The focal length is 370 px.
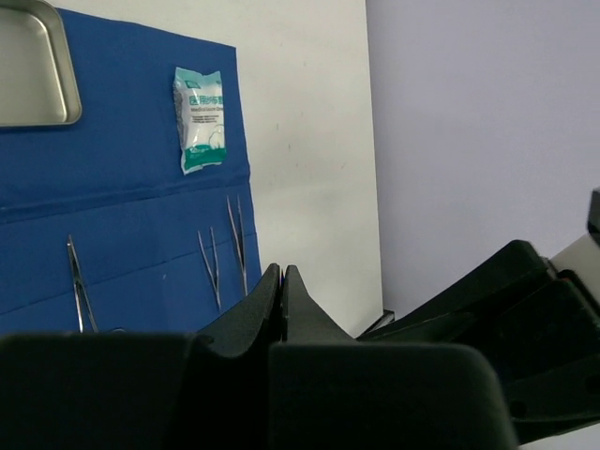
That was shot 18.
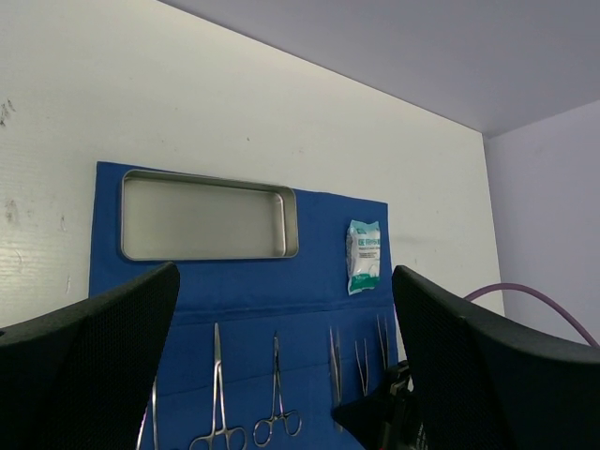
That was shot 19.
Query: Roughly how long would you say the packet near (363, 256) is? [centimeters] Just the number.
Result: 9.7
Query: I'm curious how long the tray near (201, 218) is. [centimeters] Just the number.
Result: 21.0
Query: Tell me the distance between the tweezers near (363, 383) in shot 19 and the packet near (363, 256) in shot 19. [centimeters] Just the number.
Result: 17.9
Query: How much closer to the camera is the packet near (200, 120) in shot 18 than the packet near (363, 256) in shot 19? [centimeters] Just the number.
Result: 13.9
